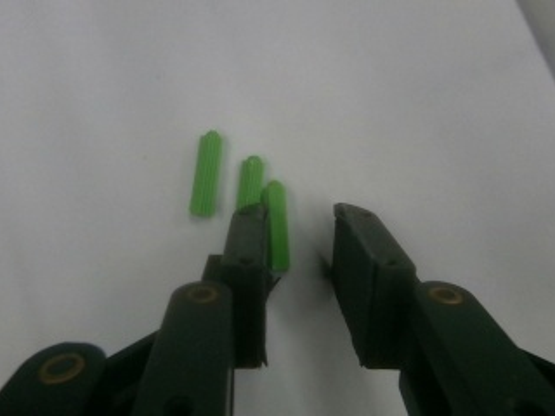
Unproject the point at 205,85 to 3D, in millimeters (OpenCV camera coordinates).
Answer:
(-23, -38, 118)

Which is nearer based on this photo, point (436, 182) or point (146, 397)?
point (146, 397)

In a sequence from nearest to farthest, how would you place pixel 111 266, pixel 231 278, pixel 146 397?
1. pixel 146 397
2. pixel 231 278
3. pixel 111 266

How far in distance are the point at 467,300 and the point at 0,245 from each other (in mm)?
127

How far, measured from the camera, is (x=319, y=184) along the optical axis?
0.12 metres

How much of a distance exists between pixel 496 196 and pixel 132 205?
110mm

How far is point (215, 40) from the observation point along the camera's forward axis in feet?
0.39

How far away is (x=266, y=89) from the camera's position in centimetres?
11.8

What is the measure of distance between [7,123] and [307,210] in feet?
0.32

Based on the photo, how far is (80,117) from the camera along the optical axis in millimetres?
116

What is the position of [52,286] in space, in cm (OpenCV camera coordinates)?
(-6.8, 2.4, 11.1)

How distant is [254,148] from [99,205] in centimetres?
5.0

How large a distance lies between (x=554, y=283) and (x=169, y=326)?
11.2 cm

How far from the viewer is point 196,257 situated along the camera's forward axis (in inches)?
4.42

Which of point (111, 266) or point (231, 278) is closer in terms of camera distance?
point (231, 278)

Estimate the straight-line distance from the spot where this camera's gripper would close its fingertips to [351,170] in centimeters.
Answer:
2.5

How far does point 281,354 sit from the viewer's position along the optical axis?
0.360ft

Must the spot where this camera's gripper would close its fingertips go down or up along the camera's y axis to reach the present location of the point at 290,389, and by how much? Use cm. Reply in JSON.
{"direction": "down", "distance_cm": 4.6}

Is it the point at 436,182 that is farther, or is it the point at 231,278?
the point at 436,182

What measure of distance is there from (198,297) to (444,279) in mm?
78

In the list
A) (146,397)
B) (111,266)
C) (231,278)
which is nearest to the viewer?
(146,397)

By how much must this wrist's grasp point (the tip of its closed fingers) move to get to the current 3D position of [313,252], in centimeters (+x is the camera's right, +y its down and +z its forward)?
(0.5, 0.7, 0.0)

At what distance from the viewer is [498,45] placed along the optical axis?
0.12m

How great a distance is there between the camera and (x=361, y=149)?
0.12 m

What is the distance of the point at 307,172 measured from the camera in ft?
0.38

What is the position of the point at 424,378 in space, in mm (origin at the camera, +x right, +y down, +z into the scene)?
(25, 29, 64)

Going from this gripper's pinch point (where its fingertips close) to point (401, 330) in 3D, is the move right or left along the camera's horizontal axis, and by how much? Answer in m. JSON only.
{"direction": "right", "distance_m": 0.018}
